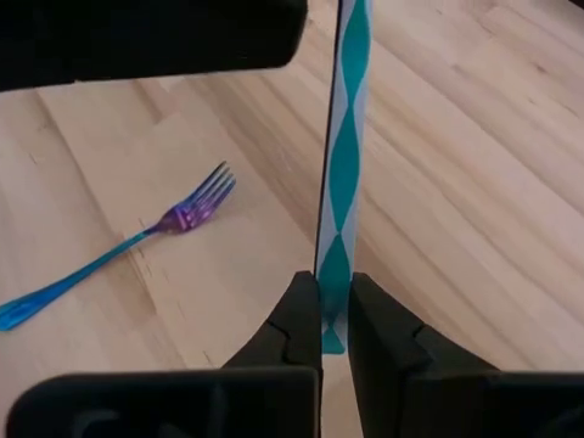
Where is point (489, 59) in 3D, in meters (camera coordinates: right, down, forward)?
(0.157, -0.127, 0.309)

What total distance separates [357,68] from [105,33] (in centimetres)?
5.3

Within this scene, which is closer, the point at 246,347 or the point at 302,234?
the point at 246,347

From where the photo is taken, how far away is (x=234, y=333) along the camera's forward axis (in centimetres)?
25.9

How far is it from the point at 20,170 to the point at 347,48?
1.159ft

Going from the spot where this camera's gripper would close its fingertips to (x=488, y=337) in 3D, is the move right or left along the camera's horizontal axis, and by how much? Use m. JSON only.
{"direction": "right", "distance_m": 0.106}

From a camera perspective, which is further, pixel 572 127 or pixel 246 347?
pixel 572 127

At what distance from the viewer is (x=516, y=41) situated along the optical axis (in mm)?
311

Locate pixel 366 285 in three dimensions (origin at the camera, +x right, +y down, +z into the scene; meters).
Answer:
(0.019, 0.016, 0.097)

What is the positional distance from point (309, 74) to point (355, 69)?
0.253 metres

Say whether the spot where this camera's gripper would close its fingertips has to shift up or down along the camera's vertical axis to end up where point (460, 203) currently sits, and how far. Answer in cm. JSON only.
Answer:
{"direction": "up", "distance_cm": 3.0}

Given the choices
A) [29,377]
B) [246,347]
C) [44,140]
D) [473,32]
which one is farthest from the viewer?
[44,140]

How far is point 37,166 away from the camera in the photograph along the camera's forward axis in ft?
1.125

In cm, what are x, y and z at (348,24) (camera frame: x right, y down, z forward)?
(1.3, -4.4, 9.0)

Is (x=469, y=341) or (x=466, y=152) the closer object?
(x=469, y=341)

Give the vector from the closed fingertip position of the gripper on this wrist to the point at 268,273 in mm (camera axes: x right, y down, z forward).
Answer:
(-29, 17, 163)

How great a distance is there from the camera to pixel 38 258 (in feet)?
1.005

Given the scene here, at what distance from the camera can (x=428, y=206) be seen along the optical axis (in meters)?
0.271

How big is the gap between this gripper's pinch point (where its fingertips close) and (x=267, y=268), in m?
0.168

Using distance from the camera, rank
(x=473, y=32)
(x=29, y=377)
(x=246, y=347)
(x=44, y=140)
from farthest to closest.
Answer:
(x=44, y=140) > (x=473, y=32) > (x=29, y=377) > (x=246, y=347)

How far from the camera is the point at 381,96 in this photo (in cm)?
31.1

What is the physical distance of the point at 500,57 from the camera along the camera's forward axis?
30.7 cm

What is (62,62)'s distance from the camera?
0.077 meters

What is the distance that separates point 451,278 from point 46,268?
293mm

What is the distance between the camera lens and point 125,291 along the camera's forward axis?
284mm

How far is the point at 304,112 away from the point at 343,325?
0.245 metres

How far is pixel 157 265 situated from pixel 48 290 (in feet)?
0.279
